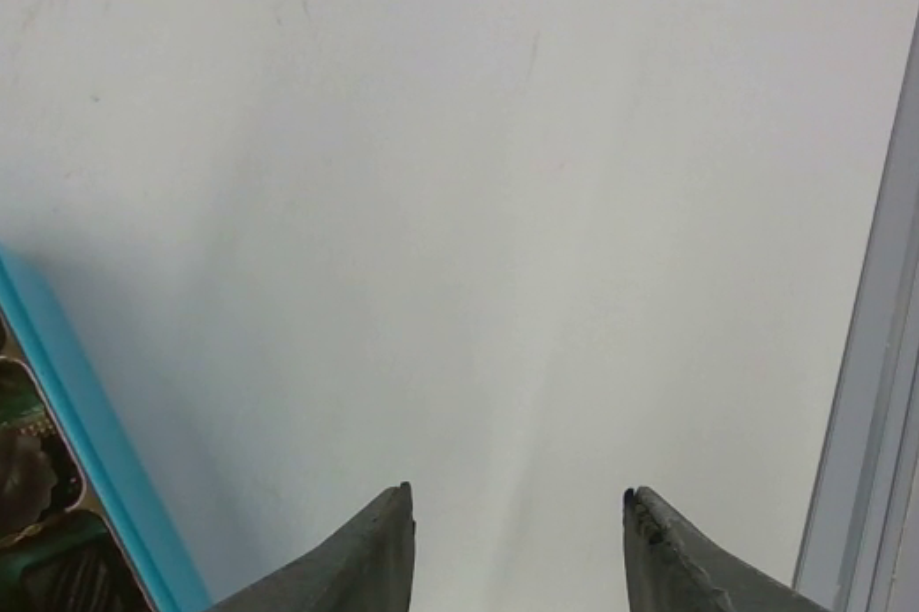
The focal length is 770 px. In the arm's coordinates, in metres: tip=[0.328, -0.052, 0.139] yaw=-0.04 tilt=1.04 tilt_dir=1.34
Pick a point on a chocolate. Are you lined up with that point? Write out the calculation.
Chocolate: at (2, 478)
Where the gripper would land if lowered straight down: (407, 503)
Offset right in the image ~ -0.116 m
Offset up in the image ~ 0.006 m
Image right, in the arm's axes = (cos(yaw), sin(yaw)) = (cos(-0.04), sin(-0.04)) = (0.999, -0.040)
Image up, in the arm's axes = (-sin(yaw), cos(yaw)) = (0.040, 0.999)
Move = offset right * image right + offset up * image up = -0.116 * (0.999, -0.040) + 0.006 * (0.040, 0.999) = (-0.116, 0.011) m
Target = tip + move = (0.328, -0.052) + (-0.116, 0.011) = (0.212, -0.041) m
Length of the move = sqrt((-0.116)**2 + 0.011**2) = 0.117 m
Lined up (within 0.02 m)? 0.117 >= 0.02, so no
